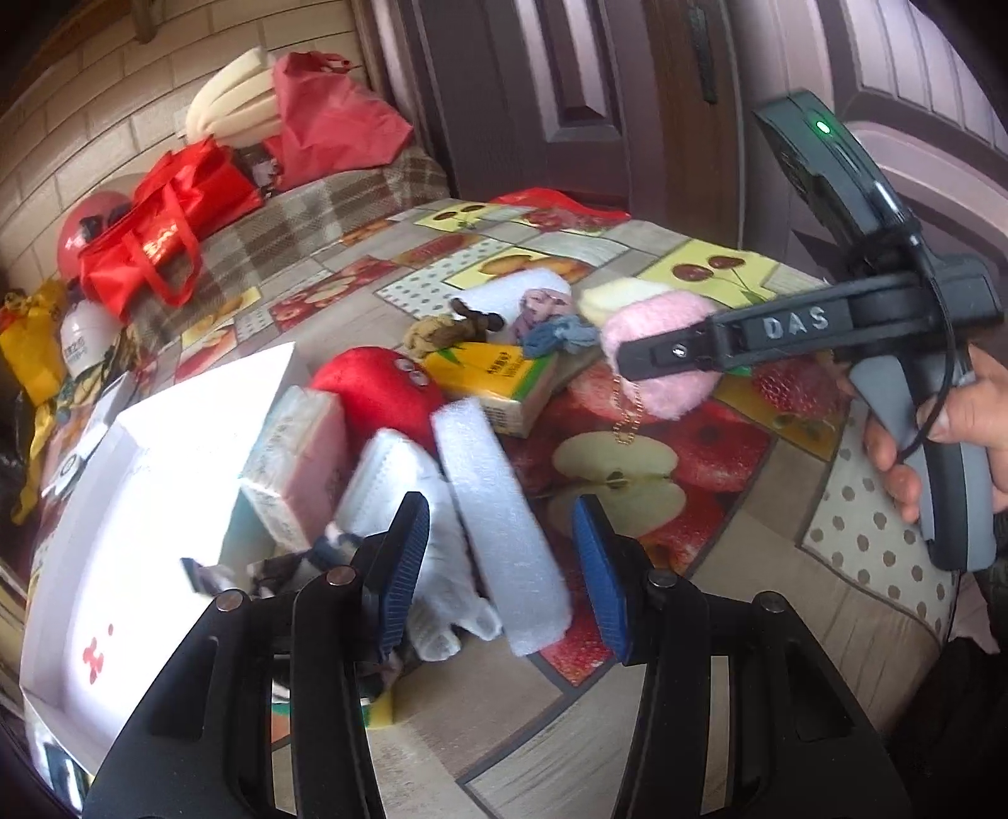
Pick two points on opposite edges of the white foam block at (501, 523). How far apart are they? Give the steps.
Real span ≈ 2.3 cm
Opposite edges: (468, 537), (531, 512)
Apparent span = sqrt((531 - 468)^2 + (537 - 512)^2) = 68 px
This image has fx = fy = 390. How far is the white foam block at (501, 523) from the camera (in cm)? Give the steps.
Depth = focal length * real span / apparent span = 390 * 2.3 / 68 = 13.2 cm
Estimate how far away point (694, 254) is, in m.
0.327
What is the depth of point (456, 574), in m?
0.118
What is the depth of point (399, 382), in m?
0.159
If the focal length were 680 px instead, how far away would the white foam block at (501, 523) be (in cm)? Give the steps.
Depth = focal length * real span / apparent span = 680 * 2.3 / 68 = 23.0 cm
